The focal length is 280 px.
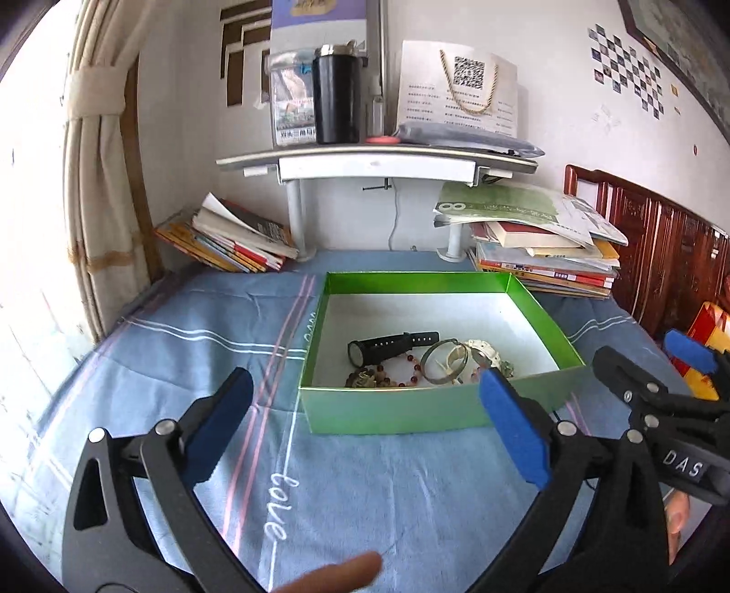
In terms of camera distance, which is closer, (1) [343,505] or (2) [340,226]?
(1) [343,505]

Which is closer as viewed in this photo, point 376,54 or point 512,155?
point 512,155

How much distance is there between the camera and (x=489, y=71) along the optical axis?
0.352 meters

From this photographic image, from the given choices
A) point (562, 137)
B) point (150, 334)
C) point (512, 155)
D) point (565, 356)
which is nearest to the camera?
point (565, 356)

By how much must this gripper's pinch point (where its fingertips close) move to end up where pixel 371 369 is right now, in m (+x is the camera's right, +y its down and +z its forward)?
(0.008, 0.056, 0.184)

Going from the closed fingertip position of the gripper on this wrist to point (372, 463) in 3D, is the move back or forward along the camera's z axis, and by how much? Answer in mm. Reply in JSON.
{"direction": "forward", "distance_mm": 88}

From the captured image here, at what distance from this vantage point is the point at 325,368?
0.305 meters

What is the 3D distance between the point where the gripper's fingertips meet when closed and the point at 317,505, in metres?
0.158

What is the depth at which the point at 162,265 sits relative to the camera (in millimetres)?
496

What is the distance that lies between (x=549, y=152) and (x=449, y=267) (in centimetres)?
41.2

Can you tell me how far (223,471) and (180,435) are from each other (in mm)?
199

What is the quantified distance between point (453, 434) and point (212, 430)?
0.777 feet

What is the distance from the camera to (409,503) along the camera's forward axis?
18.2 centimetres

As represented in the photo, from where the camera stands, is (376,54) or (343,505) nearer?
(343,505)

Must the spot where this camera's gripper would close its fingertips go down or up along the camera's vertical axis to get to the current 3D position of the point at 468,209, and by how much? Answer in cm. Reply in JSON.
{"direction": "up", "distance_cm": 15.4}

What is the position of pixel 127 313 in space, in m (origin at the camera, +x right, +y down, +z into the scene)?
(-0.455, 0.046, 0.395)

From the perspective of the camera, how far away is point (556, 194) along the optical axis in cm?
44.7

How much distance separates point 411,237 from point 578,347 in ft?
1.469

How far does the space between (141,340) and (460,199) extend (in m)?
0.574

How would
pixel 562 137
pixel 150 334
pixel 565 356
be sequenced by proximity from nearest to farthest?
pixel 565 356, pixel 150 334, pixel 562 137

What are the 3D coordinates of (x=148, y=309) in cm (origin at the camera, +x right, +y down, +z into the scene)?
(-41.7, 3.7, 42.6)

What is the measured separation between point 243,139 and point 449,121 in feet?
1.470

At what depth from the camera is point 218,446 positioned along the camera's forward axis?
0.243ft

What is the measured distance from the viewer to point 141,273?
16.66 inches

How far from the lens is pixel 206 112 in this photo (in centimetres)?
49.5

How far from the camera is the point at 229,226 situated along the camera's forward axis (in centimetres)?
47.2

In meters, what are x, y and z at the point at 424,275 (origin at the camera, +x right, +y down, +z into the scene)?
(0.082, -0.019, 0.379)
